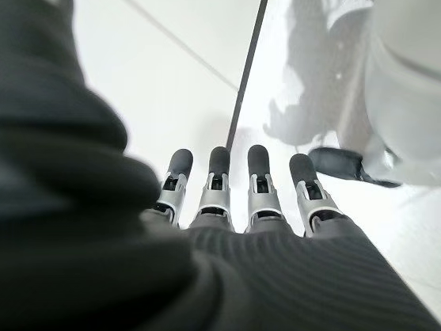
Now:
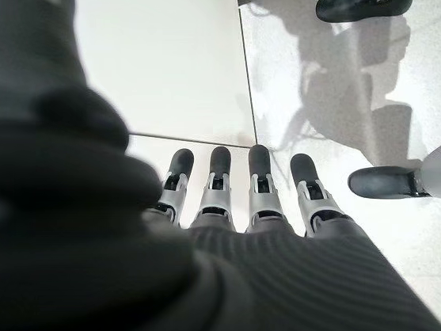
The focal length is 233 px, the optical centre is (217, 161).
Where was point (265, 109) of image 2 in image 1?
[267, 58]
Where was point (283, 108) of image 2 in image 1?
[284, 62]
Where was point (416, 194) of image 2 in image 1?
[360, 177]
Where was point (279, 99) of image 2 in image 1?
[283, 52]
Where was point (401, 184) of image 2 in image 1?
[350, 165]
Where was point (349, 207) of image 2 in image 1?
hidden
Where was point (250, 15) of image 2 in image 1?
out of view
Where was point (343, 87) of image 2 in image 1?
[345, 60]
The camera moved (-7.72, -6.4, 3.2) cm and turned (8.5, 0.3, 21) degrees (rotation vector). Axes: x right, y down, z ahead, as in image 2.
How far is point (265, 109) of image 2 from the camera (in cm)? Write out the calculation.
Same point in image 1: (267, 58)
Lens distortion: small
Corrected for the turn = (267, 58) rotated by (-8.5, -0.3, -21) degrees = (231, 86)
Shift in x = 231 - 265 = -34 px
Pixels from centre = 231 - 217 = 14 px
Depth = (focal length * move right - pixels from centre * move ahead) / shift = (233 * (-7.72) - 14 * 3.2) / (-34) = (-1798.76 - 44.8) / (-34) = -1843.56 / (-34) = 54.2 cm
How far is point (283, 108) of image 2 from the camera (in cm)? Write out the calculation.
Same point in image 1: (284, 62)
Lens distortion: small
Corrected for the turn = (284, 62) rotated by (-8.5, -0.3, -21) degrees = (247, 84)
Shift in x = 247 - 283 = -36 px
Pixels from centre = 247 - 217 = 30 px
Depth = (focal length * move right - pixels from centre * move ahead) / shift = (233 * (-7.72) - 30 * 3.2) / (-36) = (-1798.76 - 96) / (-36) = -1894.76 / (-36) = 52.6 cm
